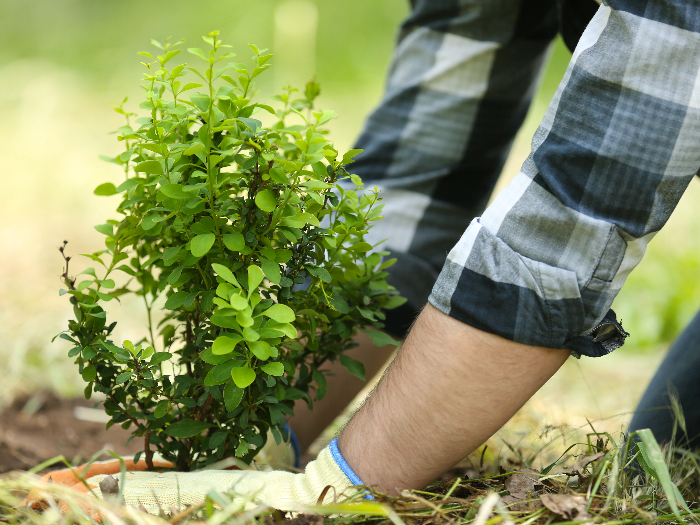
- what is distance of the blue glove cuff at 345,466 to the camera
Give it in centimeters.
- 71.2 centimetres
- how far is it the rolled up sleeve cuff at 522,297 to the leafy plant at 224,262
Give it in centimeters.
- 22.0 centimetres
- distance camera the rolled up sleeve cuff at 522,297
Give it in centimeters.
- 65.9 centimetres
